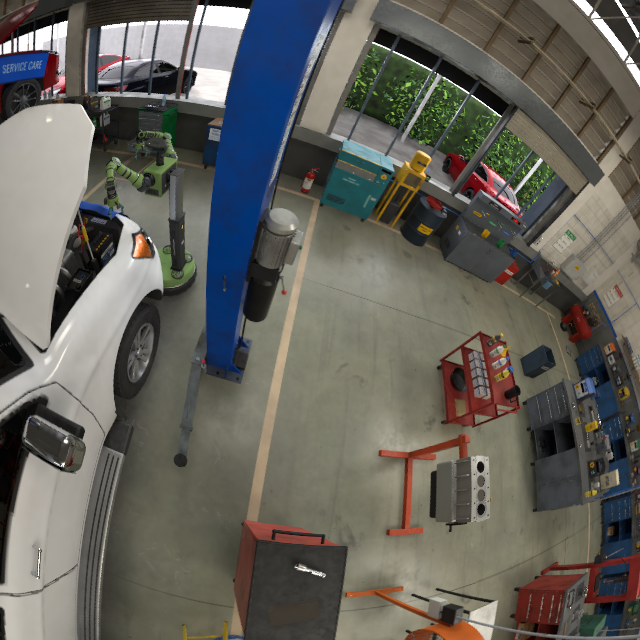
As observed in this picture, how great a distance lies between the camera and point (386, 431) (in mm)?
2668

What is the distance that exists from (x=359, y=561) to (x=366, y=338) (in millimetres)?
2379

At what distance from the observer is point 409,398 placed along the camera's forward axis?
2.97 meters

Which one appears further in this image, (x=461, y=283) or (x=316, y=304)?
(x=461, y=283)

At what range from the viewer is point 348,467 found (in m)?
2.35

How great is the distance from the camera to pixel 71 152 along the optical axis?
2.685 ft

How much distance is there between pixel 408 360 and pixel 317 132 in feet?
12.23

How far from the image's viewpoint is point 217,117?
11.602ft

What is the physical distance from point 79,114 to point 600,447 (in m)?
6.46

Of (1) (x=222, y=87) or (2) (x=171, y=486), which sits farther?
(1) (x=222, y=87)

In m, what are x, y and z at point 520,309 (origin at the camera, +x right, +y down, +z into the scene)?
(4.428, -0.232, 5.153)

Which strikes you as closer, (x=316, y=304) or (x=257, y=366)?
(x=257, y=366)

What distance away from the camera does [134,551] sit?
1.33 m

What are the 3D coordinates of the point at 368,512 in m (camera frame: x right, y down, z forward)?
(0.445, 1.765, 2.149)

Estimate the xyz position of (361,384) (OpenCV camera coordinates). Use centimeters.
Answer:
(43.3, 67.2, 287.3)

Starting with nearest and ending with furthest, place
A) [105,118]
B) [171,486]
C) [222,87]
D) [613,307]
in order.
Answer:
1. [171,486]
2. [105,118]
3. [613,307]
4. [222,87]

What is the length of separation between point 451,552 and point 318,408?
224.4 cm

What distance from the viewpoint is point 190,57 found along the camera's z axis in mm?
8887

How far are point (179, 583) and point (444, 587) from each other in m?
2.58

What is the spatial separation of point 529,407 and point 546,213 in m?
4.07

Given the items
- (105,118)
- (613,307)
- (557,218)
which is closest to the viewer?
(105,118)

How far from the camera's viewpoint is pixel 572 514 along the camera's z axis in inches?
106.83

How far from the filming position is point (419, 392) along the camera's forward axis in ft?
10.05
